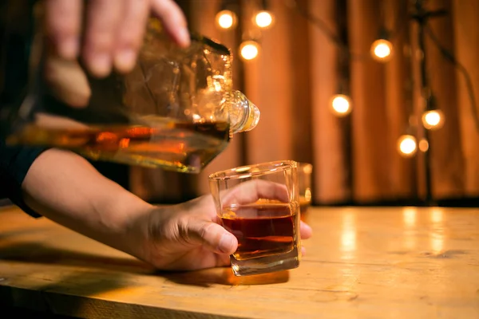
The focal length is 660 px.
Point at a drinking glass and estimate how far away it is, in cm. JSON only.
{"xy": [260, 215], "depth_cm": 54.7}
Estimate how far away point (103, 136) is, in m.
0.48
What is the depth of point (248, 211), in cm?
55.1
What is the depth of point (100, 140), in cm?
48.2
